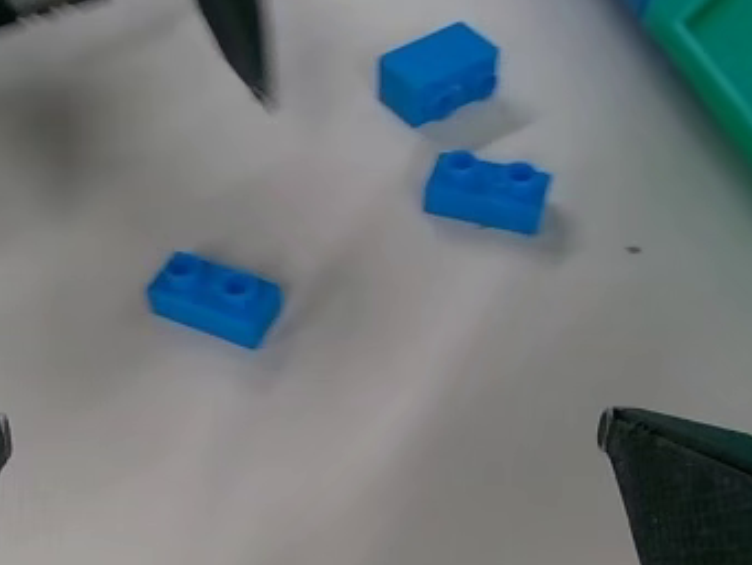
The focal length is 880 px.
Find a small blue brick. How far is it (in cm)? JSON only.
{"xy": [468, 188], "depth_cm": 23.4}
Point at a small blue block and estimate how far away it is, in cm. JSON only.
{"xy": [444, 71], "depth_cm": 25.6}
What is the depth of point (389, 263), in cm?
23.4
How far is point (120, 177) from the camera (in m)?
0.259
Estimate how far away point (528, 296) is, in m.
0.222
